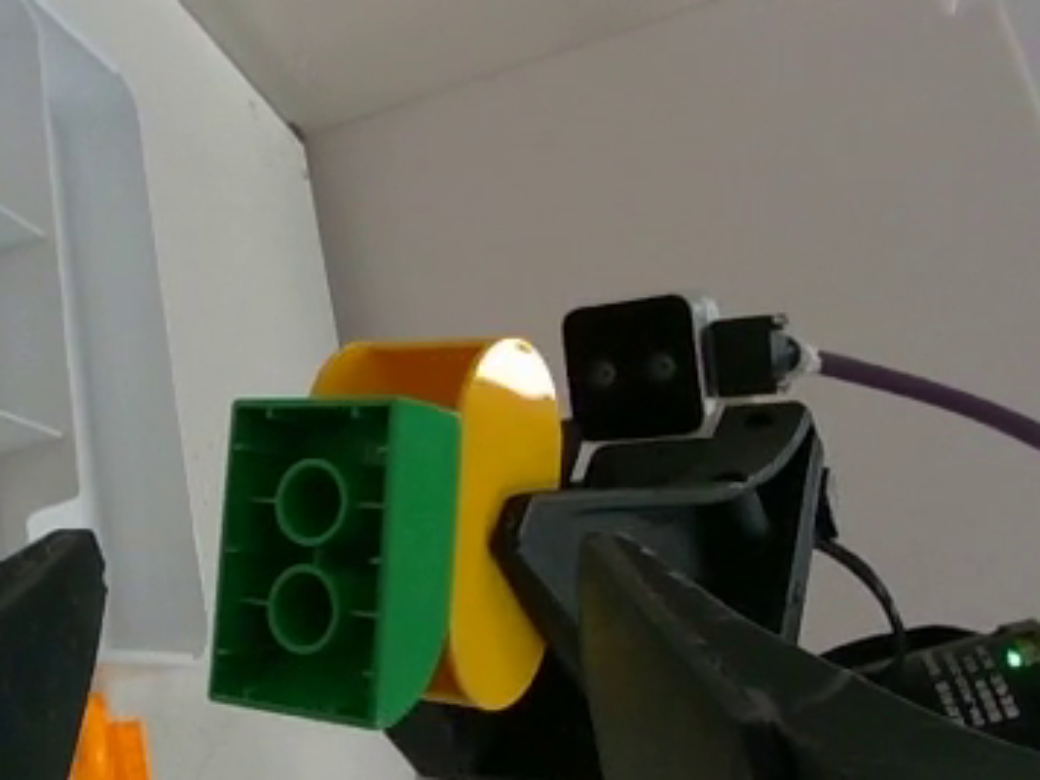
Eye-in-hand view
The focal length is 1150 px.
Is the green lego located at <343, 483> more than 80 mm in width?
No
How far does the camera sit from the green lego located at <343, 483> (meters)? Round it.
0.17
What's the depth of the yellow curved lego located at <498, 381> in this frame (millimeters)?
195
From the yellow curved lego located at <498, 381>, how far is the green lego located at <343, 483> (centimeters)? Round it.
4
